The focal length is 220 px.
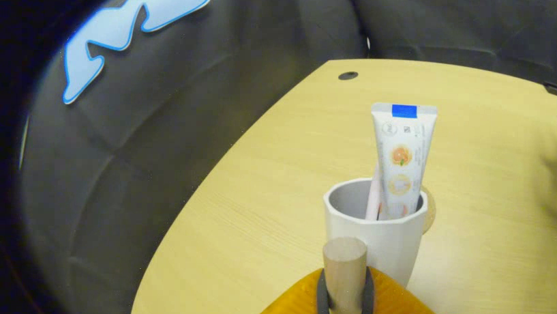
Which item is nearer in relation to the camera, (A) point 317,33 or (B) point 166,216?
(B) point 166,216

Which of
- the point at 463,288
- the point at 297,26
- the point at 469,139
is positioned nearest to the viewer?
the point at 463,288

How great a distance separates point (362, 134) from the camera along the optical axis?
14.08 inches

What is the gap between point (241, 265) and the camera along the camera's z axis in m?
0.273

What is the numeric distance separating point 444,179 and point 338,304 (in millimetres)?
252

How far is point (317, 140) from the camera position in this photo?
392mm

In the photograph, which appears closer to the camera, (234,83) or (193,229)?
(193,229)

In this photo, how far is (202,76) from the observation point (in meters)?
0.472

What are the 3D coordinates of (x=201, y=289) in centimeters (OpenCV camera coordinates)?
(-14.1, 22.3, 26.7)

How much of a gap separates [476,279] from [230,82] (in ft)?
2.097

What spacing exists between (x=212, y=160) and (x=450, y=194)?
1.640ft

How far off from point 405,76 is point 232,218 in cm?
54.0

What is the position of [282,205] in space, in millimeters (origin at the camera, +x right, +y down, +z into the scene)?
(4, 83, 319)

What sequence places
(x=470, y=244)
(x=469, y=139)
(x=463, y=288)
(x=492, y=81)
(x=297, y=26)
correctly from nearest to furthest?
(x=463, y=288) → (x=470, y=244) → (x=469, y=139) → (x=492, y=81) → (x=297, y=26)

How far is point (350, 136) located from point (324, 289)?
0.315 meters

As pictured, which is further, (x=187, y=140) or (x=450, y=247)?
(x=187, y=140)

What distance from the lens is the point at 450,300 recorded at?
122 mm

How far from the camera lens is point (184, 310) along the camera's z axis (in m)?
0.248

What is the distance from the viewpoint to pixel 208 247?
0.322m

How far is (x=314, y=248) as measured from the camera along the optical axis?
24.8cm

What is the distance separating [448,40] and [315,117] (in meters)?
0.728

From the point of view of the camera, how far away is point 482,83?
322mm

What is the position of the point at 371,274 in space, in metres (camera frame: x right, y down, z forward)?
(0.052, 0.080, 0.103)
